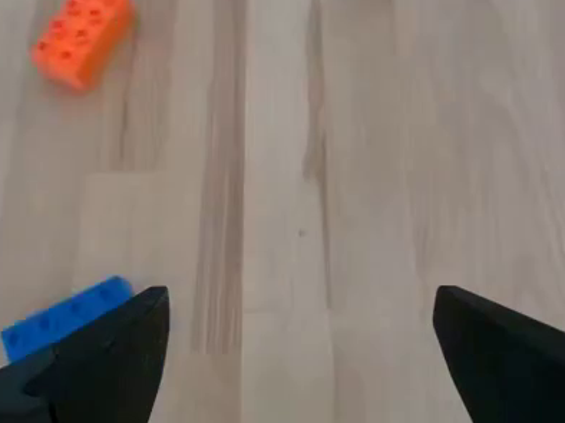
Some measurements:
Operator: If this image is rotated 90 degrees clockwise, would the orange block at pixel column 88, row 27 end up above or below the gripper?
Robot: above
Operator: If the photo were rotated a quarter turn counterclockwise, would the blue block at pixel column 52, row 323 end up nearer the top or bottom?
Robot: bottom
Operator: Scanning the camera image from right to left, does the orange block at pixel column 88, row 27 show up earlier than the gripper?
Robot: no
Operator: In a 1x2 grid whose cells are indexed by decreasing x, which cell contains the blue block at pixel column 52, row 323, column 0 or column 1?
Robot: column 1
